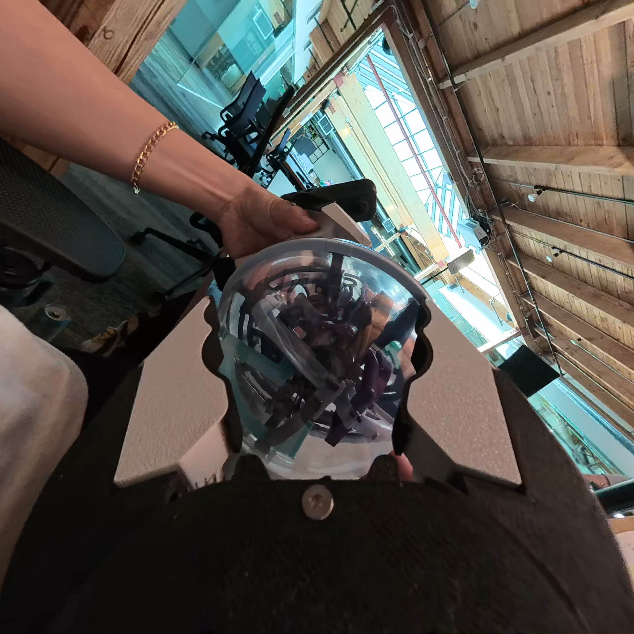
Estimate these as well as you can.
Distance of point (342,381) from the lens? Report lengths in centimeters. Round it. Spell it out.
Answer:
Fourteen centimetres.
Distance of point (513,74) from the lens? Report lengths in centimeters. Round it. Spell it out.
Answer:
Three hundred twenty-eight centimetres.
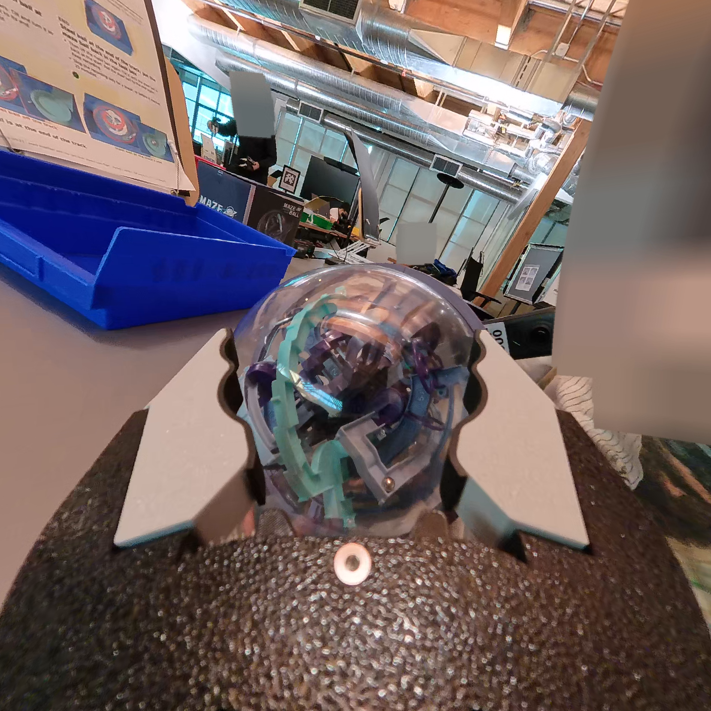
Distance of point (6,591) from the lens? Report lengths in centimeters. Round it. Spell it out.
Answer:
Twelve centimetres.
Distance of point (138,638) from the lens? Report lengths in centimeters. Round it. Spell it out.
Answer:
Four centimetres.
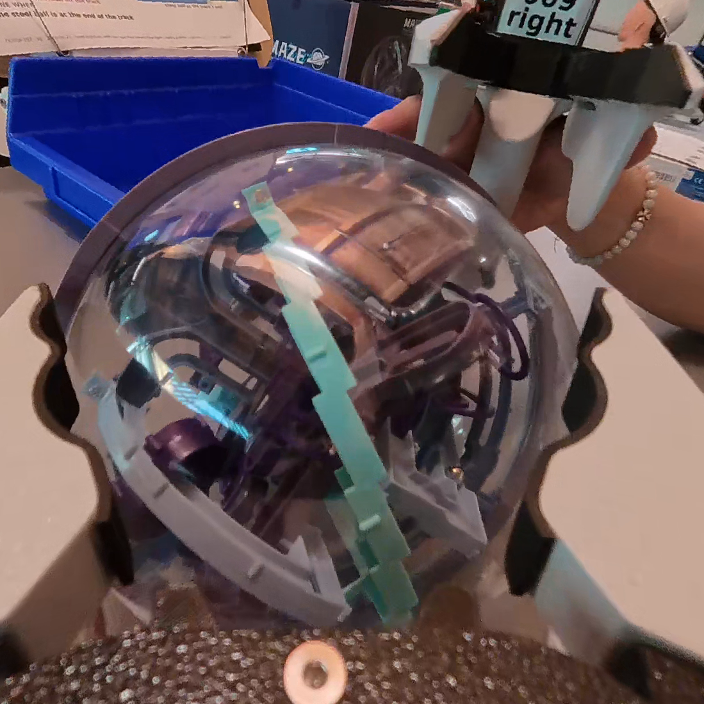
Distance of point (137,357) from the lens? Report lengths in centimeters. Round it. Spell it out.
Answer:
Twelve centimetres.
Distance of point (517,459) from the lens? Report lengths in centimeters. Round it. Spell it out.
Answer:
Fourteen centimetres.
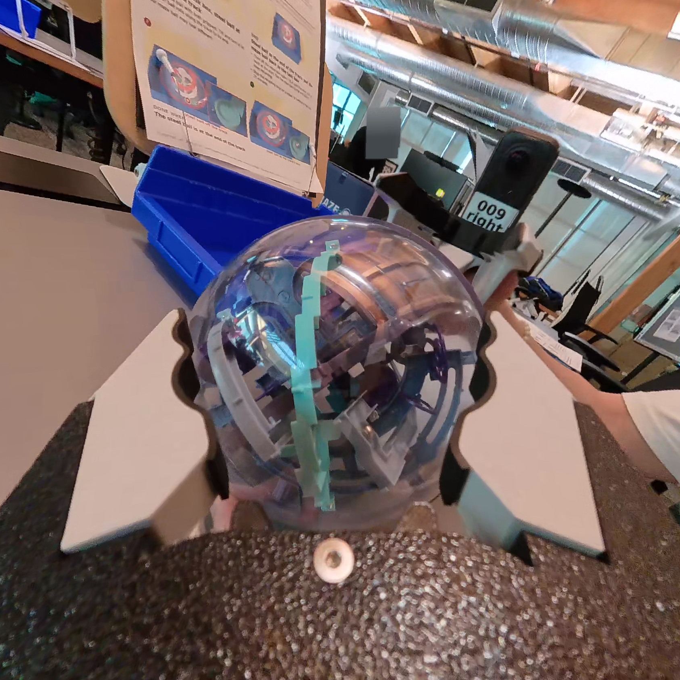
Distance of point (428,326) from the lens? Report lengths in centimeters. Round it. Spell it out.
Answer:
Fourteen centimetres.
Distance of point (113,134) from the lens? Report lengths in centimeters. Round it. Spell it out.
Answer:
One hundred fifty-one centimetres.
